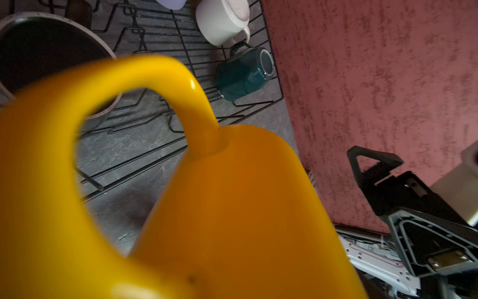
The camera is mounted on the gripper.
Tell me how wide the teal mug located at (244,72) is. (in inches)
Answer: About 3.4 inches, judging by the image.
